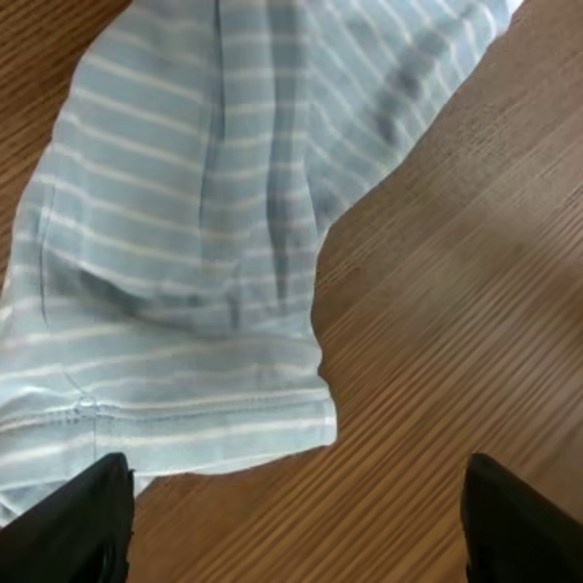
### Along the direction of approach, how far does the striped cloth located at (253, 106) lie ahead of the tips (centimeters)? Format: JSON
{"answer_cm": 12.3}

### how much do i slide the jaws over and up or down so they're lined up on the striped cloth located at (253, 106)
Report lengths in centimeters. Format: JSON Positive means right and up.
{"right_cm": -1.7, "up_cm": 5.0}

